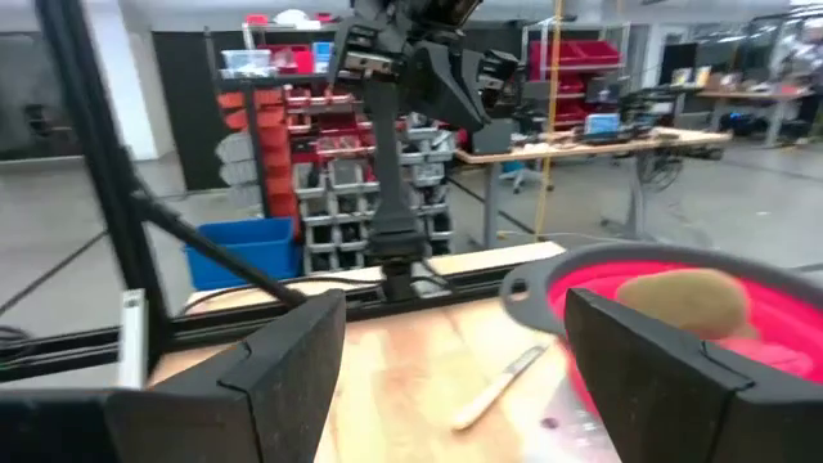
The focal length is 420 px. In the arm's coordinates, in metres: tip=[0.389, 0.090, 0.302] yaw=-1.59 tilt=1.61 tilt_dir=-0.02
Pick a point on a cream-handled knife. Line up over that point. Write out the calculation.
Cream-handled knife: pixel (476, 409)
Spot straight below the gripper: below the image
Offset right in the image: about 0.034 m
Offset up in the image: about 0.279 m
Image right, in the arm's axes = (cos(yaw), sin(yaw)) = (cos(-1.59), sin(-1.59)) = (-0.019, -1.000)
Image up, in the arm's axes = (-sin(yaw), cos(yaw)) = (1.000, -0.019)
Move = offset right * image right + offset up * image up = 0.034 * (-0.019, -1.000) + 0.279 * (1.000, -0.019) = (0.278, -0.039) m
Target = tip + move = (0.389, 0.090) + (0.278, -0.039) = (0.667, 0.051) m
Distance to move = sqrt(0.278^2 + (-0.039)^2) = 0.281 m
Lined up to begin with (within 0.02 m)? 0.281 >= 0.02, so no
